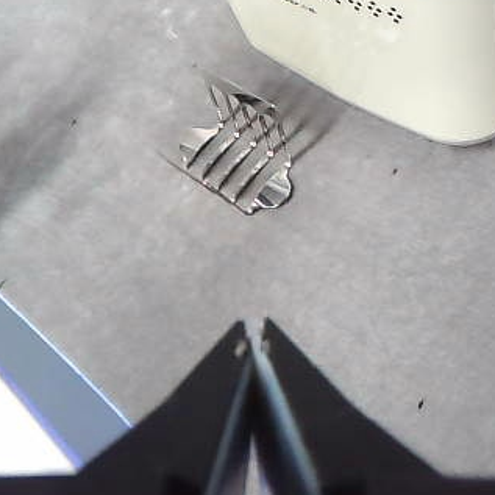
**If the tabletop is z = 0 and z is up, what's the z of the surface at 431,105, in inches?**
It's 2.5 inches up.

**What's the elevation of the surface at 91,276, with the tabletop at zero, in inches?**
It's 0.0 inches up.

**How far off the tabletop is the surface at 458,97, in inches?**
Its height is 2.9 inches.

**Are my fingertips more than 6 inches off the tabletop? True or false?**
true

